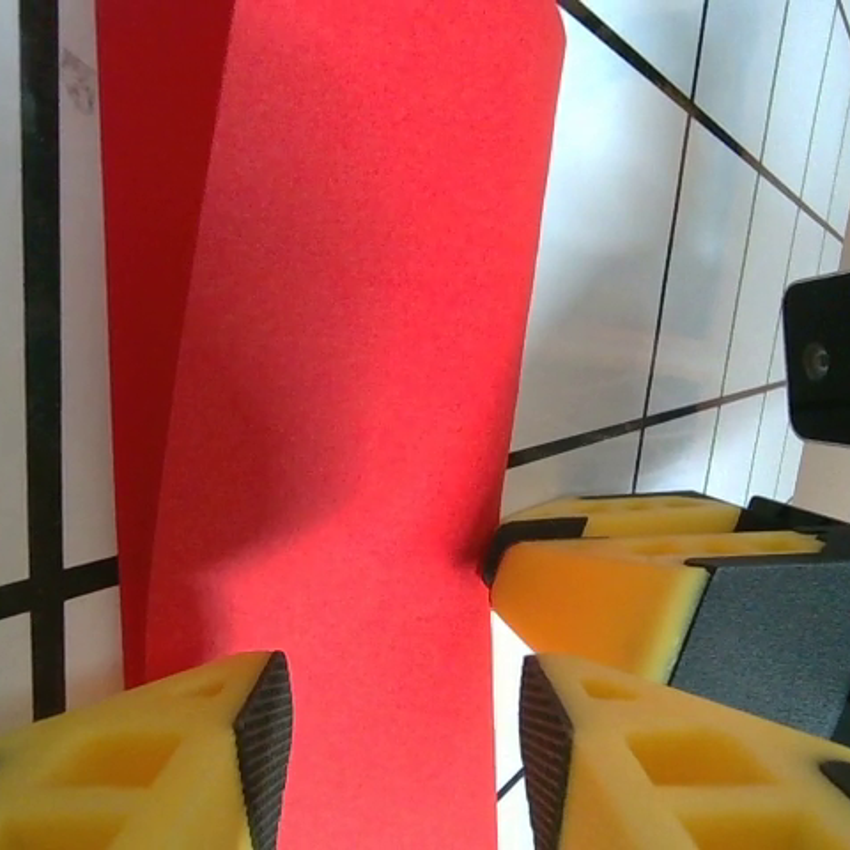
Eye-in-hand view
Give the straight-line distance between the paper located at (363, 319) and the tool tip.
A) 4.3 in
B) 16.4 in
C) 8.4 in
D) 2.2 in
D

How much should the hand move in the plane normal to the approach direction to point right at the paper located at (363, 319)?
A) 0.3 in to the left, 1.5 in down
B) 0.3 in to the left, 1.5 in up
B

